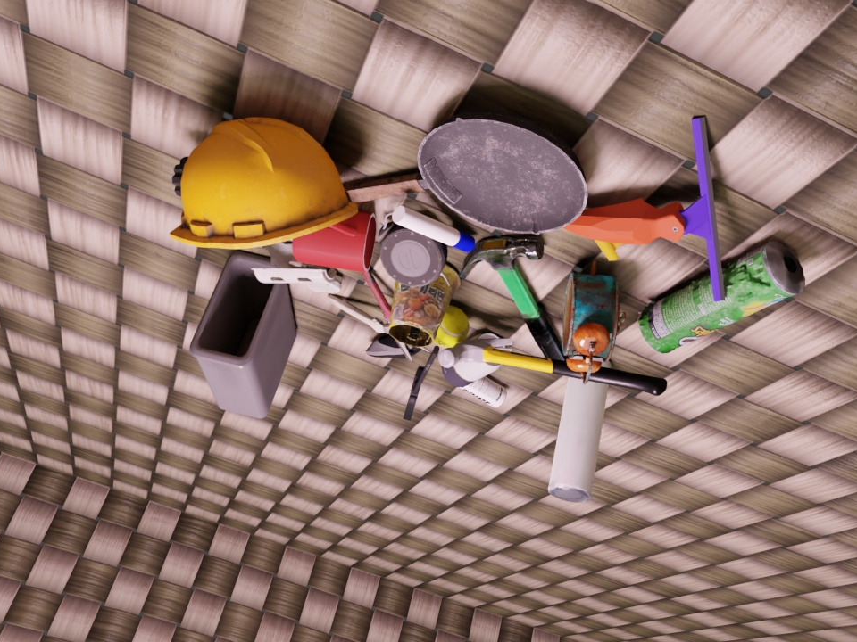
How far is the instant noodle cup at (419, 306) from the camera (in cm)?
119.2
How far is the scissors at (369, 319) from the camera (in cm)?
129.9
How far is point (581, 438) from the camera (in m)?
1.240
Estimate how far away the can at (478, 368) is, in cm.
134.5
